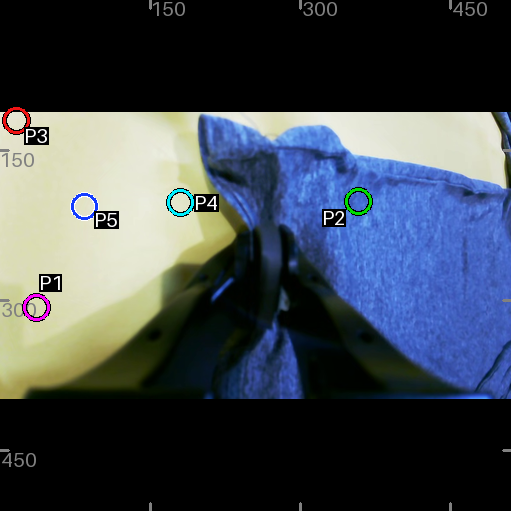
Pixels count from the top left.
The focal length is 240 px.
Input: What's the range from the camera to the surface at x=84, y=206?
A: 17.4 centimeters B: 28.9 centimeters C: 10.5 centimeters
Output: C
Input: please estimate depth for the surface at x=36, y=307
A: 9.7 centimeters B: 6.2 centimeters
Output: A
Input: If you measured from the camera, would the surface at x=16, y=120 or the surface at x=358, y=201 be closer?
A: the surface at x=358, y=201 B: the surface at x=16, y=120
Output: B
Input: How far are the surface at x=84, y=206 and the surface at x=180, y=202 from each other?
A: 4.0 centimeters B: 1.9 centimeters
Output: A
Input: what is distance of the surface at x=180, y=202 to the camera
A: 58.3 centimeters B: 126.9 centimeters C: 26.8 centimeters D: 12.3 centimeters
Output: D
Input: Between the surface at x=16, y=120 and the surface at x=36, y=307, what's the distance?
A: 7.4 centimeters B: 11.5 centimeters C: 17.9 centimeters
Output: A
